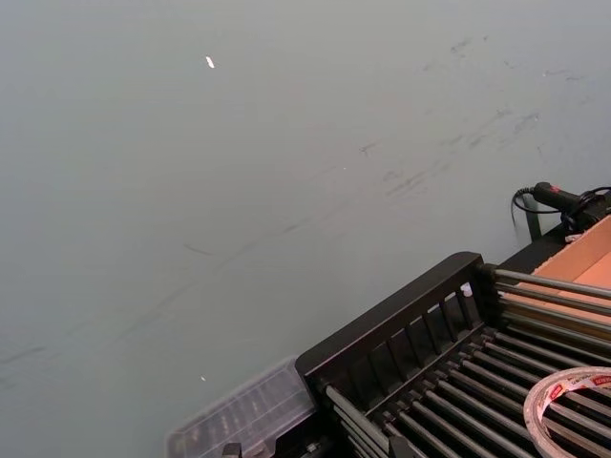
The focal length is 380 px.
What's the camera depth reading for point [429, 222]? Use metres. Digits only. 0.539
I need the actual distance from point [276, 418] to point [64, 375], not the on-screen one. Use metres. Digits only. 0.240
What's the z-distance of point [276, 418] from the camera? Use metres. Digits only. 0.395
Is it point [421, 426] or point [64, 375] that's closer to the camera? point [421, 426]
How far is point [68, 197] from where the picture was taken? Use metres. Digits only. 0.373
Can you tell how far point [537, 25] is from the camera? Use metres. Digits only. 0.526
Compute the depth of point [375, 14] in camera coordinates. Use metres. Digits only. 0.417
